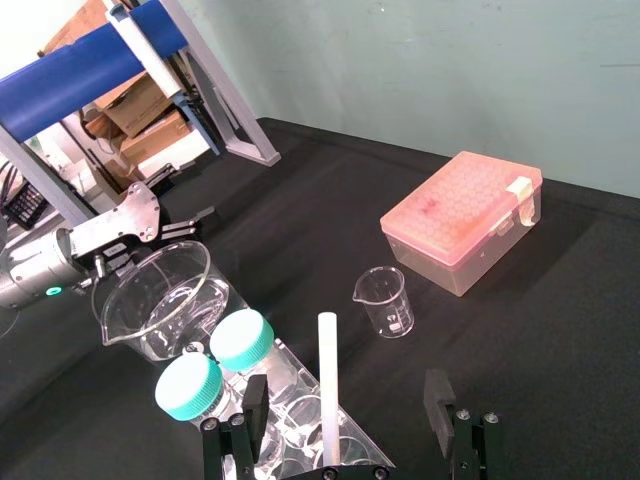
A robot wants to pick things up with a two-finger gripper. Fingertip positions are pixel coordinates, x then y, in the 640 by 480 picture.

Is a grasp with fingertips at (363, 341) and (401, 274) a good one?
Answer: Yes

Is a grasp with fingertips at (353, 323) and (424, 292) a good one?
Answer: Yes

